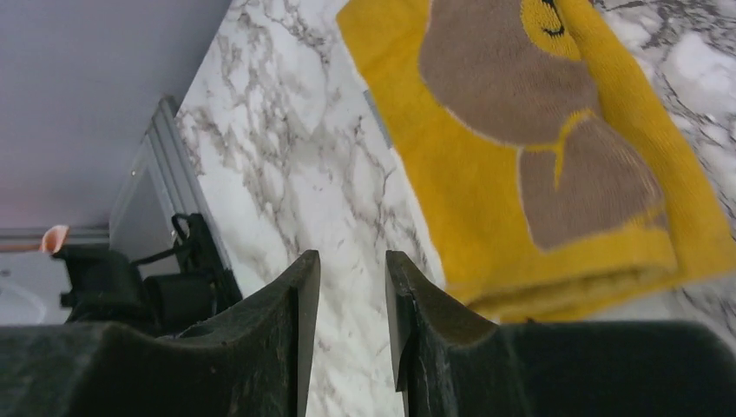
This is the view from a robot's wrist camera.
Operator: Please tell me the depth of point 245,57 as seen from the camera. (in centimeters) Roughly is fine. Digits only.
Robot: 39
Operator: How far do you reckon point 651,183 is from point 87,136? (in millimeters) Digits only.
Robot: 614
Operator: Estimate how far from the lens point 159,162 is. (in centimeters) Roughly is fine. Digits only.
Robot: 52
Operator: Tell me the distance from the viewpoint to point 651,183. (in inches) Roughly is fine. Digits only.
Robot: 6
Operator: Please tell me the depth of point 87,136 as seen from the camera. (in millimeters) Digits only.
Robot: 502
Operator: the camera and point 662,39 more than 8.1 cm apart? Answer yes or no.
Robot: Yes.
